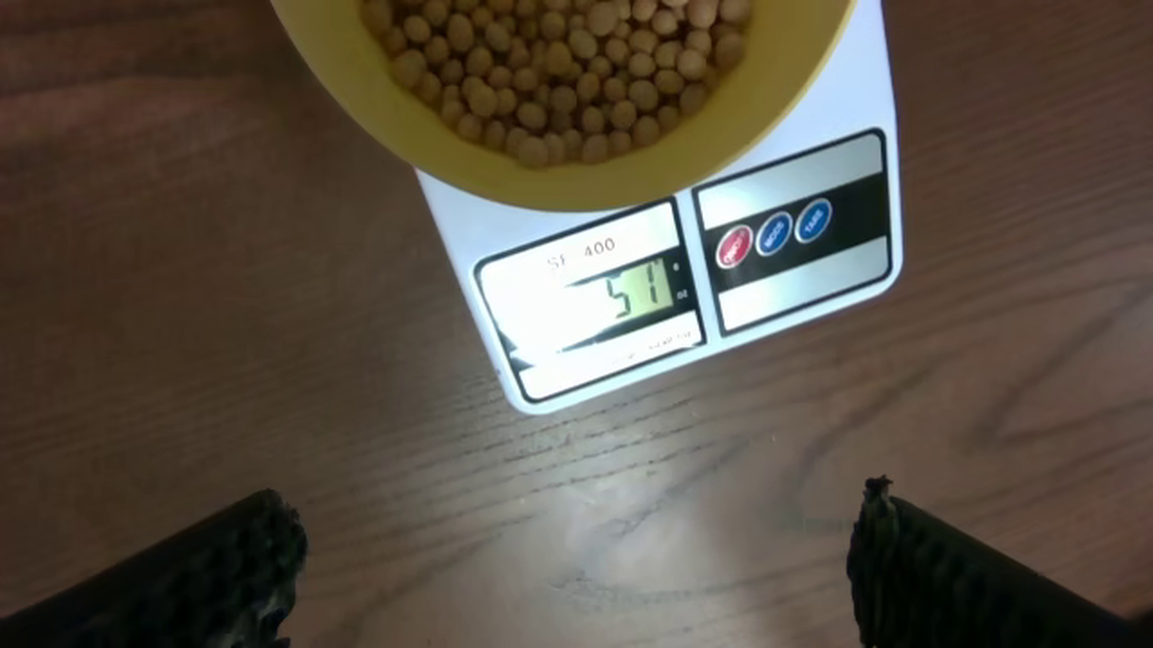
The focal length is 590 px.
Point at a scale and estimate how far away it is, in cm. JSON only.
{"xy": [615, 296], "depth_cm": 19.5}
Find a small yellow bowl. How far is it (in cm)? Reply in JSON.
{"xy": [795, 27], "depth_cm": 12.9}
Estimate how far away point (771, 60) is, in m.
0.133
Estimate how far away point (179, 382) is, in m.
0.200
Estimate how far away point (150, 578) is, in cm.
6.7
